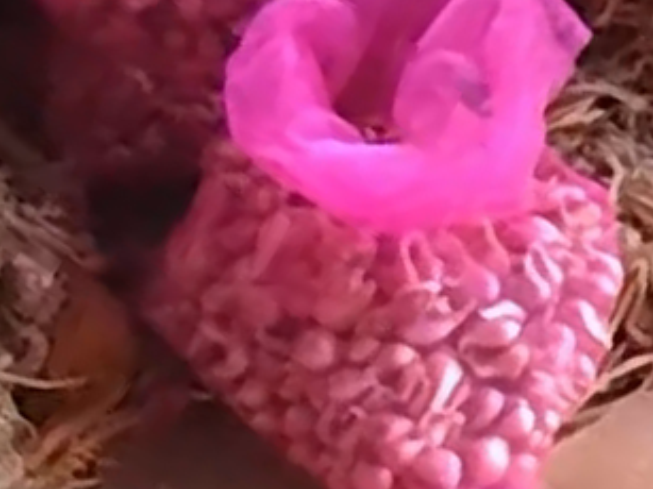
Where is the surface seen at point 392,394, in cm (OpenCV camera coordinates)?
(4.6, 10.6, 105.8)

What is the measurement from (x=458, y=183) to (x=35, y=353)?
0.370 m

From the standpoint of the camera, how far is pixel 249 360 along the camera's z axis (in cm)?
113.9

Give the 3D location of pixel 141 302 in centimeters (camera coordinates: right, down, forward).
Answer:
(-15.7, 5.0, 126.2)

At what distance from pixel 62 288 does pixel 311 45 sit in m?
0.281

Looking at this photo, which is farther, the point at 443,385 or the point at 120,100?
the point at 120,100

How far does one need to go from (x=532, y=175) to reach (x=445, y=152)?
0.127 meters

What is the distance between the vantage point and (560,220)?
1149 millimetres

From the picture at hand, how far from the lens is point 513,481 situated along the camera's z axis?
1067 mm

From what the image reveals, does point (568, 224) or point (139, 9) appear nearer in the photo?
point (568, 224)

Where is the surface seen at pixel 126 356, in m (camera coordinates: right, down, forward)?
(-0.166, 0.093, 1.236)

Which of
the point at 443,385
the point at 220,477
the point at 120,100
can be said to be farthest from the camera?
the point at 120,100

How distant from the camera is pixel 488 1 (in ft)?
3.652

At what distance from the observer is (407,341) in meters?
1.061

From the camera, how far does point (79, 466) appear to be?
1142mm

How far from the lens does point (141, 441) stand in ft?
3.879

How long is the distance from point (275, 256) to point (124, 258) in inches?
10.26

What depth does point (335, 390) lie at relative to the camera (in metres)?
1.086

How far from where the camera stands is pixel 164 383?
123.4cm

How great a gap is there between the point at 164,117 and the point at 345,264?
28.1 centimetres

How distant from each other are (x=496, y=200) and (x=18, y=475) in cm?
41.0

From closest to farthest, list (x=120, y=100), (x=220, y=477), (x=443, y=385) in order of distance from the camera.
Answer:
(x=443, y=385), (x=220, y=477), (x=120, y=100)

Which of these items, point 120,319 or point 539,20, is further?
point 120,319
